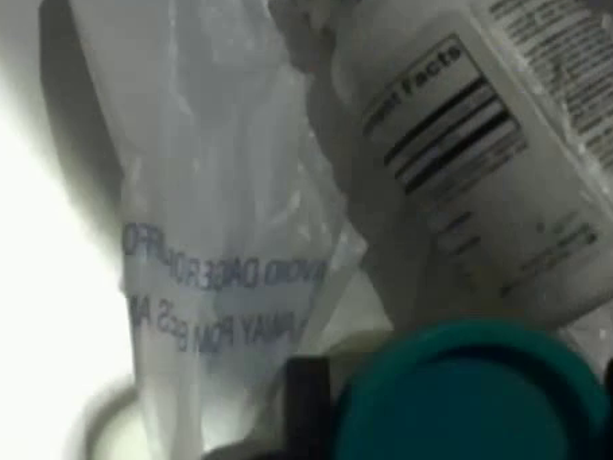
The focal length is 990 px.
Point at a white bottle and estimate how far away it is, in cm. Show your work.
Location: (530, 146)
Edges: (382, 167), (595, 16)
Size in pixels = √((595 − 382)² + (167 − 16)²) = 261 px
Real size ≈ 4.5 cm
Distance = focal length × real size ÷ size in pixels = 990 × 4.5 ÷ 261 = 17.1 cm
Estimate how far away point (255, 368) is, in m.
0.170
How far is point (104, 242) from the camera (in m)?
0.217
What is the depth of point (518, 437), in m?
0.158
